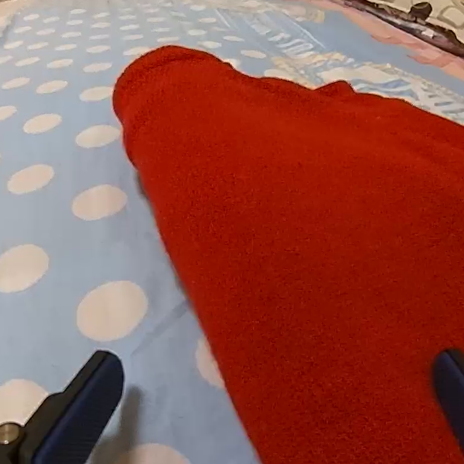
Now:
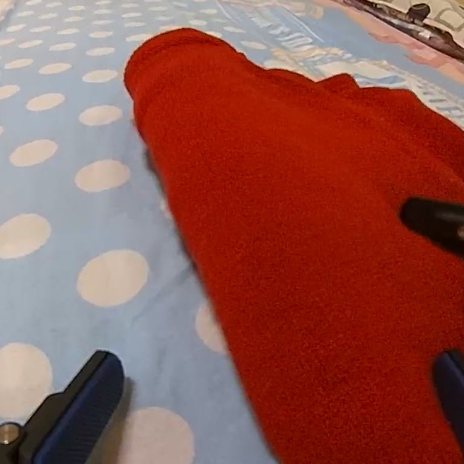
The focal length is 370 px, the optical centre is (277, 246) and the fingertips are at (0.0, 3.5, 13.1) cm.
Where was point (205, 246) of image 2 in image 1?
[201, 281]
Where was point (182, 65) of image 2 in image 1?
[171, 84]
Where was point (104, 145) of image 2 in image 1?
[101, 169]
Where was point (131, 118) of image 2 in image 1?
[122, 142]
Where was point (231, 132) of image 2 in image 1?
[225, 153]
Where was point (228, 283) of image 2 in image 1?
[225, 317]
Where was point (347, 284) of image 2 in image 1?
[346, 313]
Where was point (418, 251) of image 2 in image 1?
[423, 278]
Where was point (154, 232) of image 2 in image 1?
[151, 262]
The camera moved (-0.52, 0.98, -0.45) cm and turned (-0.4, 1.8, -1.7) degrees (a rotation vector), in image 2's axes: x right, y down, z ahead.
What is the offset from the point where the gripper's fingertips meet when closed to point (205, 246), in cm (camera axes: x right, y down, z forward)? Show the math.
Match in image 1: (201, 281)
Lens distortion: small
Corrected for the turn = (201, 281) rotated by (0.4, -1.8, 1.7) degrees = (188, 276)
Parallax in y = 276 − 246 = 30 px
Pixels from centre = 276 − 246 = 30 px
Depth = (focal length × move down − pixels from centre × move ahead) / parallax = (370 × 0.98 − 30 × (-0.45)) / 30 = (362.6 − (-13.5)) / 30 = 376.1 / 30 = 12.5 cm
Right of the camera = (x − centre x) × depth / focal length = (205 − 277) × 12.5 / 370 = -2.4 cm
Down from the camera = (y − centre y) × depth / focal length = (246 − 246) × 12.5 / 370 = 0.0 cm
Offset = (right, down, depth) − fingertips = (-2.4, 0.0, 12.5) − (0.0, 3.5, 13.1) = (-2.4, -3.5, -0.6) cm
Between the fingers? no
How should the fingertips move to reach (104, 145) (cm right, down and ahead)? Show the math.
Match in image 1: (101, 169)
Lens distortion: significant, but it mostly cancels in the depth
Corrected for the turn = (101, 169) rotated by (0.4, -1.8, 1.7) degrees = (89, 160)
Parallax in x = 89 − 104 = -15 px
Pixels from centre = 89 − 277 = -188 px
Depth = (focal length × move right − pixels from centre × move ahead) / parallax = (370 × (-0.52) − (-188) × (-0.45)) / (-15) = (-192.4 − 84.6) / (-15) = -277 / (-15) = 18.5 cm
Right of the camera ≈ -9.6 cm
Down from the camera ≈ -5.7 cm
Offset = (right, down, depth) − fingertips = (-9.6, -5.7, 18.5) − (0.0, 3.5, 13.1) = (-9.6, -9.2, 5.4) cm
Between the fingers? no
